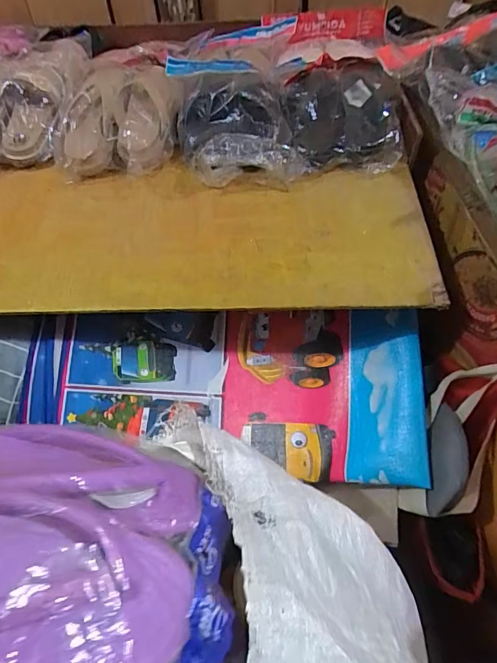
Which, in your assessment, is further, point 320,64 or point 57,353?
point 320,64

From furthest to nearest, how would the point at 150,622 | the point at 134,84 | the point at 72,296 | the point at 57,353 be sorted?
1. the point at 134,84
2. the point at 57,353
3. the point at 72,296
4. the point at 150,622

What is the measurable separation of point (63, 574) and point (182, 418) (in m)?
0.28

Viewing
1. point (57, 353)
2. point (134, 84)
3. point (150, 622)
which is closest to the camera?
point (150, 622)

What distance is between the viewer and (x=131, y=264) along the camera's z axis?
609 millimetres

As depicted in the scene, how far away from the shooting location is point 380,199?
2.245 ft

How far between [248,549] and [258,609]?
47mm

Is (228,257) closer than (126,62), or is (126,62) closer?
(228,257)

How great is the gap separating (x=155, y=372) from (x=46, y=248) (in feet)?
0.83

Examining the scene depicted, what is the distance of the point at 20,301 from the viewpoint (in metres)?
0.57

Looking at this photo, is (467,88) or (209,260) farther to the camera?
(467,88)

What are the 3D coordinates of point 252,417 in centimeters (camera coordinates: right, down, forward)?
(0.7, 14.2, 69.1)

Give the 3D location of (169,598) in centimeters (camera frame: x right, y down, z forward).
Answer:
(-6.0, 20.3, 31.7)

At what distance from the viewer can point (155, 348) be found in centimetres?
68.5

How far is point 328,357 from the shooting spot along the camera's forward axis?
713 mm

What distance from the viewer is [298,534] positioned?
430 millimetres

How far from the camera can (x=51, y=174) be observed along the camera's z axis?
2.366 feet

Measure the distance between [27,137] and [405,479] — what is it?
821 mm

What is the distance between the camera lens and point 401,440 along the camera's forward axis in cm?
61.8

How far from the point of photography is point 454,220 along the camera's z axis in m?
0.68

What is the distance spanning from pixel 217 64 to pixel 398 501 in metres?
0.83

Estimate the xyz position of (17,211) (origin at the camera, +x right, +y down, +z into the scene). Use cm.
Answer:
(-37.7, -19.6, 68.0)

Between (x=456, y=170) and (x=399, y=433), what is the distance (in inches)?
16.71
